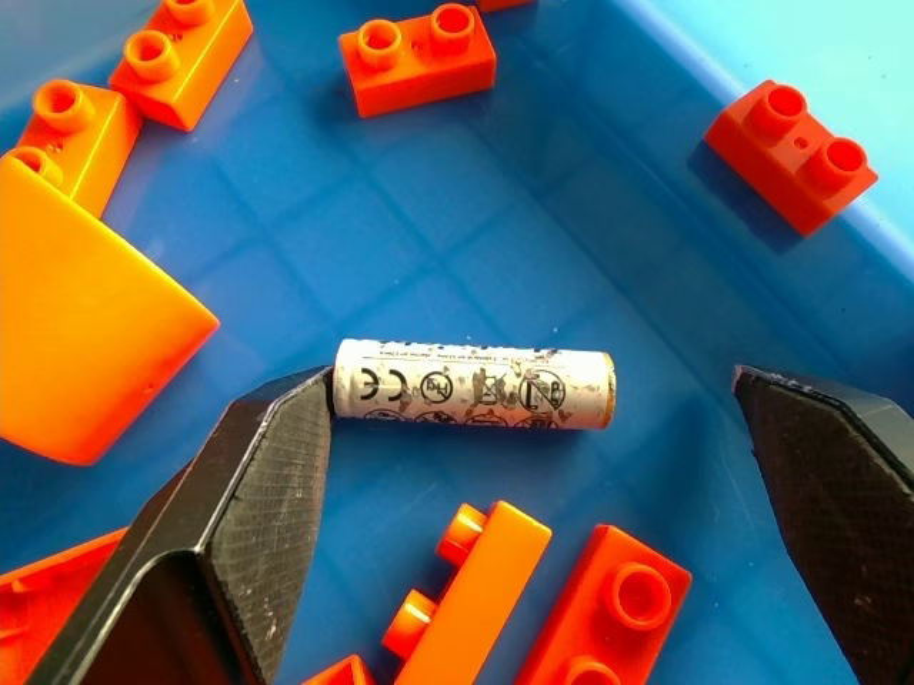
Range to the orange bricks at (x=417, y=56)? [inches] Maybe 4.9 in.
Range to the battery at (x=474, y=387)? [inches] Maybe 3.8 in.
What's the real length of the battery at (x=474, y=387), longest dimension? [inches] I'd put the battery at (x=474, y=387) at 1.9 in.
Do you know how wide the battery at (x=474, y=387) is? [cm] Just about 1.4 cm.
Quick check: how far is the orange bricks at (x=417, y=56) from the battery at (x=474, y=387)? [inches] About 3.0 in, straight-line.
